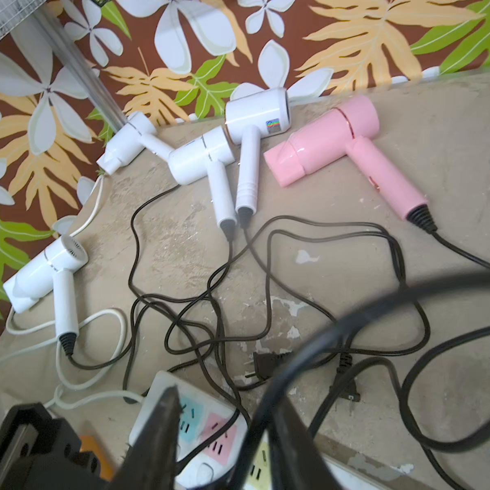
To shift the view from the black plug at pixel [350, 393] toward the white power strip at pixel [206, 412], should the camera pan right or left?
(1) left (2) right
1
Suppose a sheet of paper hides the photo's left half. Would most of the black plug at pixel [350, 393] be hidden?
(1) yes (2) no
2
